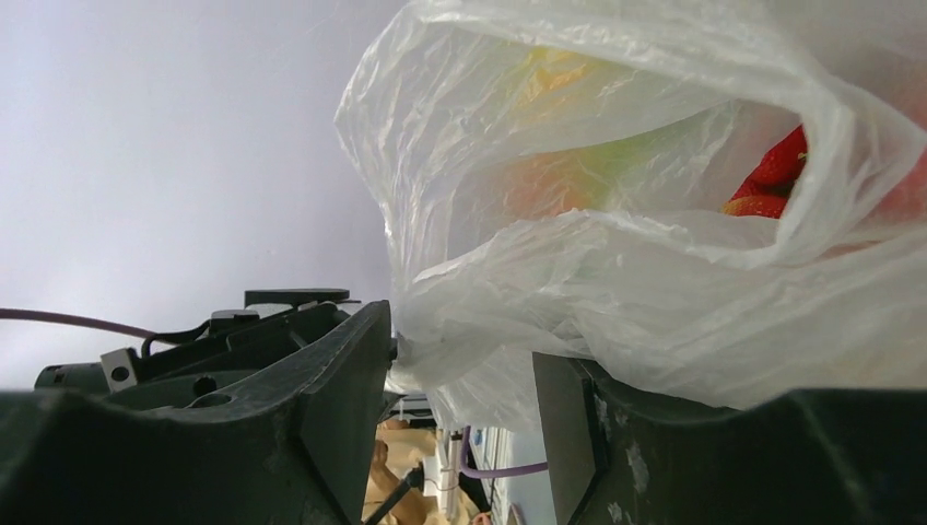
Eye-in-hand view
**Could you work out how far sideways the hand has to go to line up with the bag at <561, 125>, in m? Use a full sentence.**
Seen from the wrist camera, the bag at <561, 125> is offset from the fingertips by 0.029 metres to the right.

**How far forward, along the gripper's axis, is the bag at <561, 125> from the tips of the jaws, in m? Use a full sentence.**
To be level with the bag at <561, 125>, the gripper must still advance 0.028 metres.

